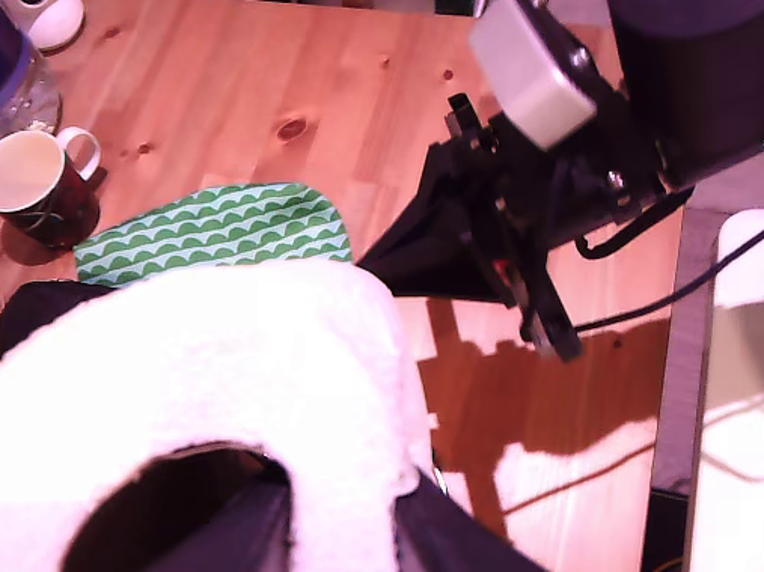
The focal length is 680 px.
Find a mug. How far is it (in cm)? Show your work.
Position in the image: (29, 182)
Endpoints: (36, 131), (36, 240)
Apparent size = 240 - 131 = 109 px
Real size ~ 9.3 cm
Depth = focal length * real size / apparent size = 680 * 9.3 / 109 = 58.0 cm
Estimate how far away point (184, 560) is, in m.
0.088
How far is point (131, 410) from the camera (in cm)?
9.9
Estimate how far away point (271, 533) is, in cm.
9.7
